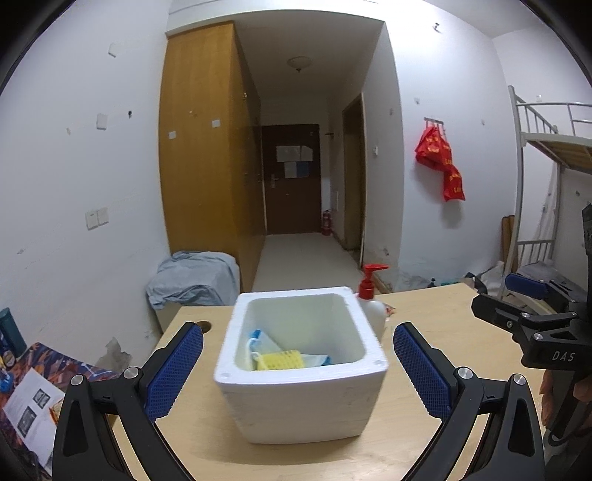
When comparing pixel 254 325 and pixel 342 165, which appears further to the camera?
pixel 342 165

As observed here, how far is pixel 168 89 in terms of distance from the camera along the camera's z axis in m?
1.22

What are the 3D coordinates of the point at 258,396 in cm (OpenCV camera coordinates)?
(-3.8, 13.8, 19.4)

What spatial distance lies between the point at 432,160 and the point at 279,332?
1.66 metres

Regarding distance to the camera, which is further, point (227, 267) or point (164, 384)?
point (227, 267)

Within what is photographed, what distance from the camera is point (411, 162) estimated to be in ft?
4.75

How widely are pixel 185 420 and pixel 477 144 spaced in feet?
8.16

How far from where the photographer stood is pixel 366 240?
8.006ft

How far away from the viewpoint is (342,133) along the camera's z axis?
9.394 ft

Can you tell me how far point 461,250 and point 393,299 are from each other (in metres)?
1.69

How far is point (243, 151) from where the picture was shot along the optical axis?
2000mm

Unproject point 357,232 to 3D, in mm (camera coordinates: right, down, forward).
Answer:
(854, -358, 3121)

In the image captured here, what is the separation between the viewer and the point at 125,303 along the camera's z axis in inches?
40.80

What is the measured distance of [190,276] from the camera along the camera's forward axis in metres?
1.38

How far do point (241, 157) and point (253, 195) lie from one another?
2.389ft

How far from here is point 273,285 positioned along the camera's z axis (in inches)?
93.52

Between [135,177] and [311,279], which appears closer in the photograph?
[135,177]

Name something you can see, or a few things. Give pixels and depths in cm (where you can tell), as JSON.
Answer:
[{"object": "white foam box", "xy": [300, 400], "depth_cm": 19.8}, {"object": "yellow sponge", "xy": [281, 360], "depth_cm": 31.3}, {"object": "wooden table", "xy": [296, 459]}]
